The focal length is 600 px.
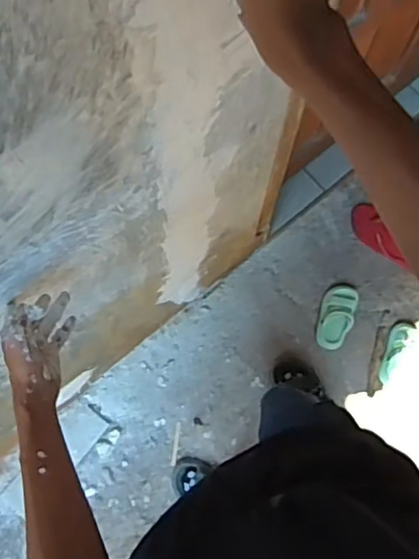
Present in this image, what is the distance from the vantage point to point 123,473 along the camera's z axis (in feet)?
5.035

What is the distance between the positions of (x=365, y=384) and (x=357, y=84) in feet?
4.292

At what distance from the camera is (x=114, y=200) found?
2.333 feet

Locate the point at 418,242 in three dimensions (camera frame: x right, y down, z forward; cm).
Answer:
(14.5, -2.6, 42.1)

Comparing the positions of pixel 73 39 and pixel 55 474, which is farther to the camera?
pixel 55 474

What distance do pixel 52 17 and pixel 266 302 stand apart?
1252 mm

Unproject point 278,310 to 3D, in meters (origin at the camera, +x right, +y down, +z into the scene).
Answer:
(0.181, 0.081, 1.599)

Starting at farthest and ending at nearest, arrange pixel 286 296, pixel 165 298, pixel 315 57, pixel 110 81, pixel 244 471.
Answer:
pixel 286 296 → pixel 165 298 → pixel 244 471 → pixel 110 81 → pixel 315 57

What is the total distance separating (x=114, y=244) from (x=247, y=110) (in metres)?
0.253

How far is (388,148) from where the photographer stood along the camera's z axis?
393 millimetres

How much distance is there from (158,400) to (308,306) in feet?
1.518

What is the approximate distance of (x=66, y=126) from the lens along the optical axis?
20.19 inches

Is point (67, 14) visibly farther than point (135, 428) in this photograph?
No

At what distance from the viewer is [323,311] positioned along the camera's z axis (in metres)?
1.584

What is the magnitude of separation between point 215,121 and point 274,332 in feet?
3.090

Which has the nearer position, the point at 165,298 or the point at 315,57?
the point at 315,57

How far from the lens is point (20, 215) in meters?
0.582

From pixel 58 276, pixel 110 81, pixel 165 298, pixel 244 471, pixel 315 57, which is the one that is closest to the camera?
pixel 315 57

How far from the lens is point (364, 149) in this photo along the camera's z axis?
1.308ft

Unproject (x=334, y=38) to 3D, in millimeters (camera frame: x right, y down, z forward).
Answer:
(77, -148, 366)

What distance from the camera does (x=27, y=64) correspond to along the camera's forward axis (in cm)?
41.8

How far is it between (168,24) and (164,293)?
790 millimetres

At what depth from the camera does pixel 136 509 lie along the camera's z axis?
59.82 inches
